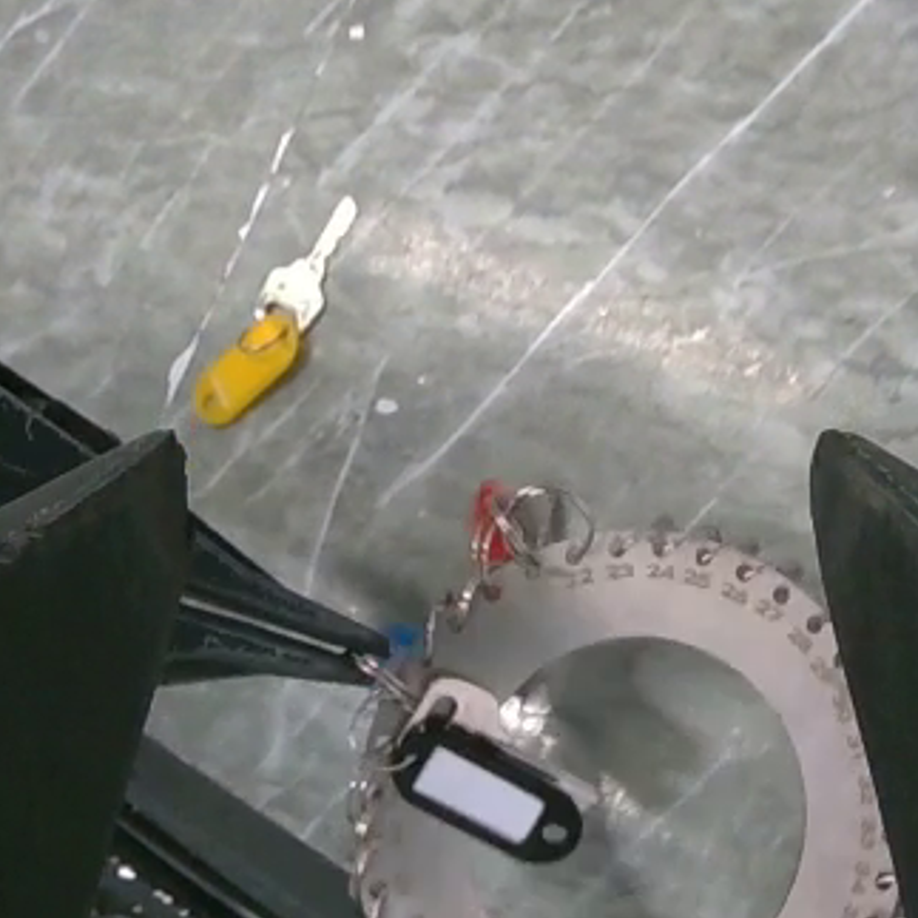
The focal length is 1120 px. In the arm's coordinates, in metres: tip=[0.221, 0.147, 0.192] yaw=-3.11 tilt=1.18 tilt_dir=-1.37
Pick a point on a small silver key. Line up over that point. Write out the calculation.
Small silver key: at (297, 285)
Spot straight below the gripper: (767, 550)
Error right in the image ≈ -0.161 m
Error up in the image ≈ 0.096 m
Image right, in the arm's axes = (cos(yaw), sin(yaw)) = (cos(-3.11), sin(-3.11)) = (-1.000, -0.032)
Image up, in the arm's axes = (-sin(yaw), cos(yaw)) = (0.032, -1.000)
Move = error right × image right + error up × image up = -0.161 × (-1.000, -0.032) + 0.096 × (0.032, -1.000) = (0.164, -0.091) m
Target = tip + move = (0.221, 0.147) + (0.164, -0.091) = (0.385, 0.056) m
Length of the move = √(0.164² + (-0.091)²) = 0.188 m
Lined up before the move (within 0.02 m)? 0.188 ≥ 0.02, so no
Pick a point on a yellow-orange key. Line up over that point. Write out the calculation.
Yellow-orange key: at (265, 353)
Spot straight below the gripper: (767, 550)
Error right in the image ≈ -0.169 m
Error up in the image ≈ 0.070 m
Image right, in the arm's axes = (cos(yaw), sin(yaw)) = (cos(-3.11), sin(-3.11)) = (-1.000, -0.032)
Image up, in the arm's axes = (-sin(yaw), cos(yaw)) = (0.032, -1.000)
Move = error right × image right + error up × image up = -0.169 × (-1.000, -0.032) + 0.070 × (0.032, -1.000) = (0.171, -0.065) m
Target = tip + move = (0.221, 0.147) + (0.171, -0.065) = (0.392, 0.082) m
Length of the move = √(0.171² + (-0.065)²) = 0.183 m
Lined up before the move (within 0.02 m)? 0.183 ≥ 0.02, so no
